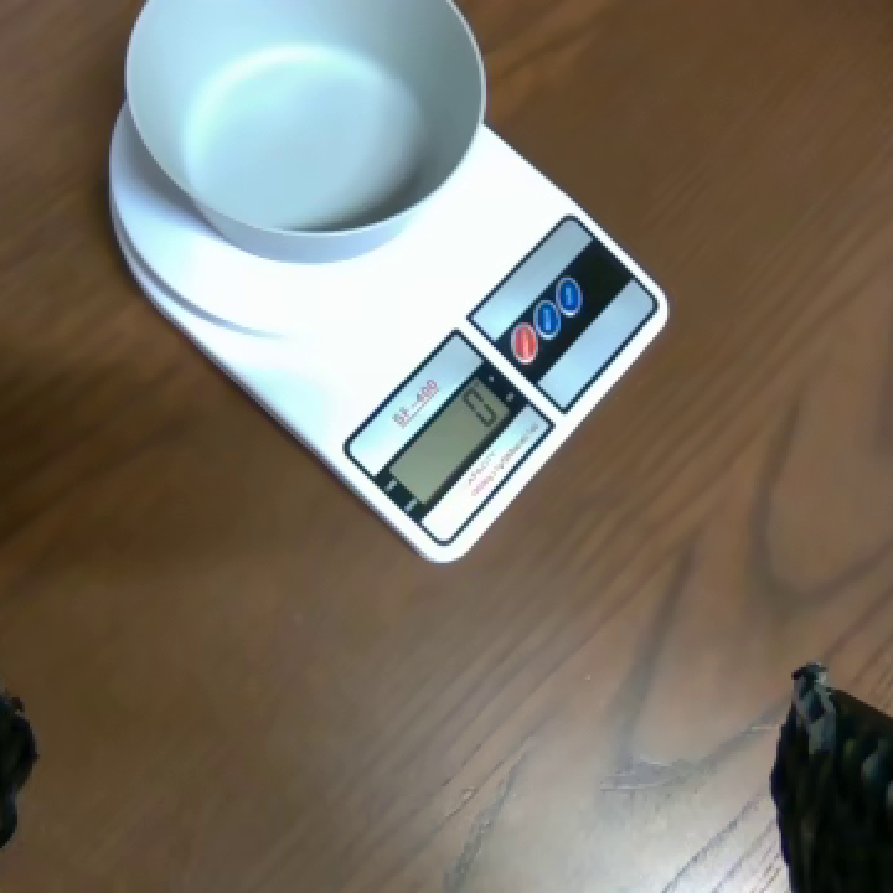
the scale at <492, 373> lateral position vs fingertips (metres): 0.034 right
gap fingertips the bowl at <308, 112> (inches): 11.0
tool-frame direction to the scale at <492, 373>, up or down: down
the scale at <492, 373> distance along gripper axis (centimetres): 23.1
